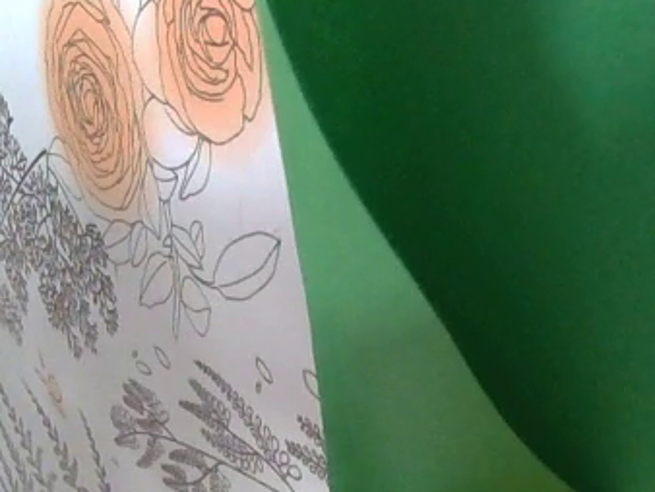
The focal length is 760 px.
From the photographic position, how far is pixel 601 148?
0.059 m

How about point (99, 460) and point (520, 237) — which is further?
point (99, 460)

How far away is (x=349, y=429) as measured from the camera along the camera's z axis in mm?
94

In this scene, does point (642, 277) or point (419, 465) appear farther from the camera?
point (419, 465)

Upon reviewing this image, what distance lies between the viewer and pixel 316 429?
105mm

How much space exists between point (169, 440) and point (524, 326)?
96mm

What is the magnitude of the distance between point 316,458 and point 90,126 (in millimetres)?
74

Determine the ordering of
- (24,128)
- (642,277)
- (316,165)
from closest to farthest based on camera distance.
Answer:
(642,277), (316,165), (24,128)

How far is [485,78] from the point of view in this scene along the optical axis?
0.066 metres

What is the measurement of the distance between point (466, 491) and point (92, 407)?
12.2 centimetres

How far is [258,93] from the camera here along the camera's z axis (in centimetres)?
9.7

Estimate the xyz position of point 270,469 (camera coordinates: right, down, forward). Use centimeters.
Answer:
(-0.9, 3.5, 11.8)

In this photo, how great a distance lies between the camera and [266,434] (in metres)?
0.116

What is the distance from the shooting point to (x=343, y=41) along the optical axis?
76 mm

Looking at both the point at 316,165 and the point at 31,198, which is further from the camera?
the point at 31,198

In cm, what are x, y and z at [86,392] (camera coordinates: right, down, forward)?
(-5.5, 3.4, 17.9)

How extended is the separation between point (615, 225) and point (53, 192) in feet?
0.431

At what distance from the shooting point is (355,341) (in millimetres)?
87

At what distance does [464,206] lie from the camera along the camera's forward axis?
7.1 cm

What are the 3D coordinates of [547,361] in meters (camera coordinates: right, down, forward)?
(0.020, 0.011, 0.068)

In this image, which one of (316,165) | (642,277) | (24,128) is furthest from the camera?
(24,128)
